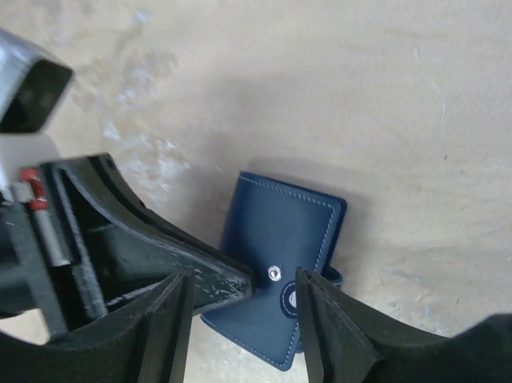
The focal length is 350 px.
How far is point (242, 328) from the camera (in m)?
0.218
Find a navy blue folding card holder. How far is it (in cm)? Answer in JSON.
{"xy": [285, 217], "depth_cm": 20.9}
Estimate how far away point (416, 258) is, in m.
0.201
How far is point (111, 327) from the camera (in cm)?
8.3
